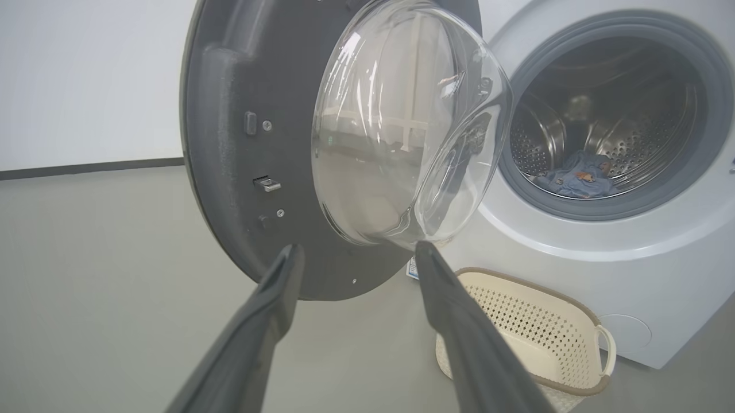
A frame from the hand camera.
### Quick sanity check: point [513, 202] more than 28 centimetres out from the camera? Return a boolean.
True

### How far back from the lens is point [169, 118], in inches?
50.7 inches.

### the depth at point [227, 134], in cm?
19.5 centimetres.

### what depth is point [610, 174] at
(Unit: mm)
573 millimetres.

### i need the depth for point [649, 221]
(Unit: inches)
17.5 inches.

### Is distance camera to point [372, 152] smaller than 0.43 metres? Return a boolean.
True

